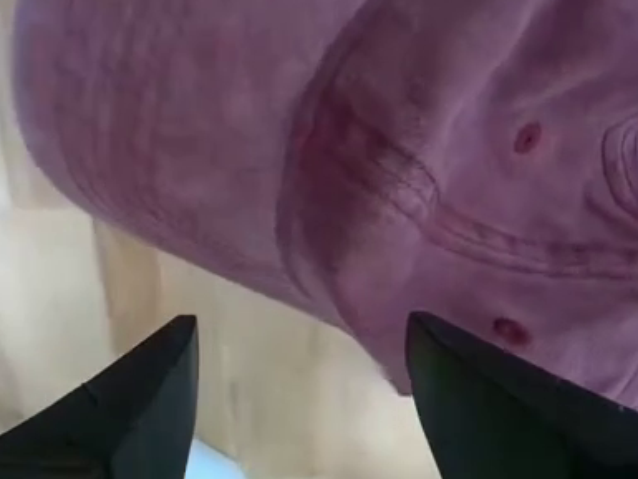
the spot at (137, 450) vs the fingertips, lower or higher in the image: lower
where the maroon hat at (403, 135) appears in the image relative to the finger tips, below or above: above
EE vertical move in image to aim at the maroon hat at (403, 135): up
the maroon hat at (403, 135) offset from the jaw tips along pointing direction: 2 in
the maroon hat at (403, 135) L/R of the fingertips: right
